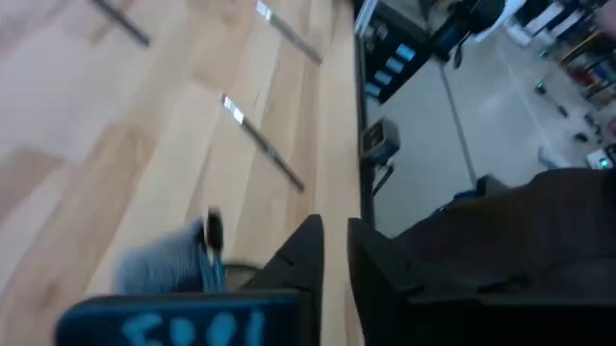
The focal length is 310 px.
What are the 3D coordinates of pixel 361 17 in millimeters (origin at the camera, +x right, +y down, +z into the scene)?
(101, -316, 620)

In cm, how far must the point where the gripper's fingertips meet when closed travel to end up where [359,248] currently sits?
2.4

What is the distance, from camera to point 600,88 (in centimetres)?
444.4

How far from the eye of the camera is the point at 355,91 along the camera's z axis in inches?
19.88

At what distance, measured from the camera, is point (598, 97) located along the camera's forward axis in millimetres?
4482

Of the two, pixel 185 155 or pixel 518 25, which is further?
pixel 518 25

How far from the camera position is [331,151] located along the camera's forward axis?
1.318ft

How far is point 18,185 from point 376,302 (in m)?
0.26

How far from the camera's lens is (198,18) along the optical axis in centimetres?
40.2

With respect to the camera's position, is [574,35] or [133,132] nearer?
[133,132]

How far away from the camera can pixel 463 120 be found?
278.0 centimetres

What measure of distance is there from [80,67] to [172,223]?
0.567ft

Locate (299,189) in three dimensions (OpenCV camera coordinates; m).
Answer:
(-0.012, 0.015, 0.343)

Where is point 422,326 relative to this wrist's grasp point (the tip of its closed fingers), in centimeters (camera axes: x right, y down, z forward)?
(0.9, 0.7, -5.7)

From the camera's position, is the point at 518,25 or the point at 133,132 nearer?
the point at 133,132

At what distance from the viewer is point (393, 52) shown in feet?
2.46

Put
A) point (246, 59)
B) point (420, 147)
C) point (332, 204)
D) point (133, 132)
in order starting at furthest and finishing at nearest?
point (420, 147) → point (246, 59) → point (332, 204) → point (133, 132)

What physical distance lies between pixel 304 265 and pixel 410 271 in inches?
0.92

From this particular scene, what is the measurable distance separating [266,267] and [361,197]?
328 millimetres

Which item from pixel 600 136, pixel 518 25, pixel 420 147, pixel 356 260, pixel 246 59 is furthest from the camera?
pixel 518 25

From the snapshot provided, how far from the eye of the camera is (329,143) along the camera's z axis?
407 millimetres

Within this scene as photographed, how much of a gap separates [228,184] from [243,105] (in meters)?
0.11

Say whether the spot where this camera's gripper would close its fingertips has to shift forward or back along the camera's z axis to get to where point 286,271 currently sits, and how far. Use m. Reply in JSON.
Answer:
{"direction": "back", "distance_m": 0.043}

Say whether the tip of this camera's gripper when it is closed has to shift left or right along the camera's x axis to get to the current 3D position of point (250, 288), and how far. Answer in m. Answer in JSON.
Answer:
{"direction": "left", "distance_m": 0.022}

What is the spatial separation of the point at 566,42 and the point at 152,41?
6272 mm

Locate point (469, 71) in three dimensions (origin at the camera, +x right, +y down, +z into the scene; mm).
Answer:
(1792, -1180, 3499)

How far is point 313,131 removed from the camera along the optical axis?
404 millimetres
